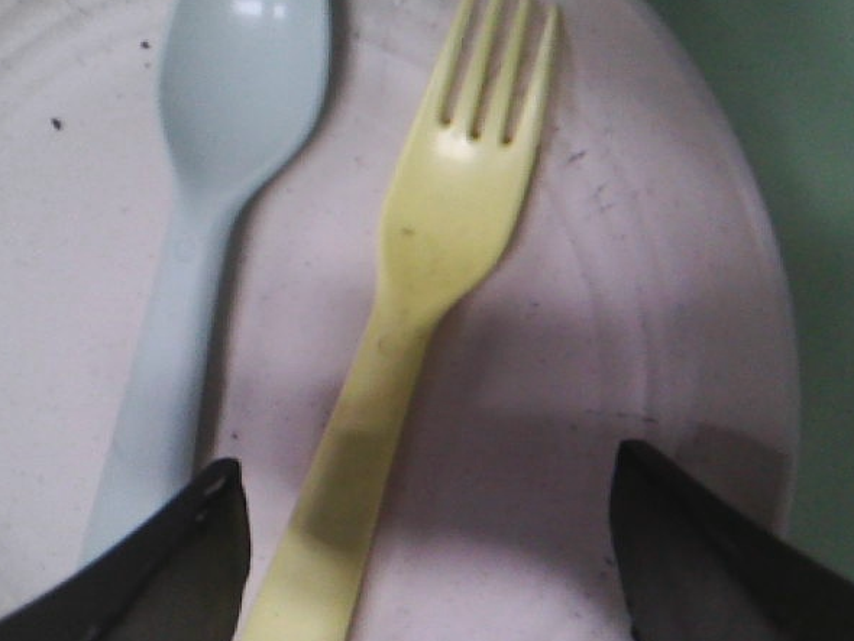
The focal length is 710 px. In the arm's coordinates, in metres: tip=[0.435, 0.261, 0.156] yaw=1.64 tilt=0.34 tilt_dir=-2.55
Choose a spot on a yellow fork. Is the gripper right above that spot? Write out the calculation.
Yellow fork: at (453, 200)
Spot straight below the gripper: (460, 464)
Offset right in the picture ≈ 0.002 m
Offset up in the picture ≈ 0.051 m
Picture right, in the arm's axes = (cos(yaw), sin(yaw)) = (cos(1.64), sin(1.64)) = (-0.069, 0.998)
Picture up, in the arm's axes = (-sin(yaw), cos(yaw)) = (-0.998, -0.069)
Move = offset right × picture right + offset up × picture up = 0.002 × (-0.069, 0.998) + 0.051 × (-0.998, -0.069) = (-0.051, -0.002) m
Goal = tip + move = (0.435, 0.261) + (-0.051, -0.002) = (0.384, 0.259) m
Distance to move = √((-0.051)² + (-0.002)²) = 0.051 m
Lined up (within 0.02 m)? 0.051 ≥ 0.02, so no
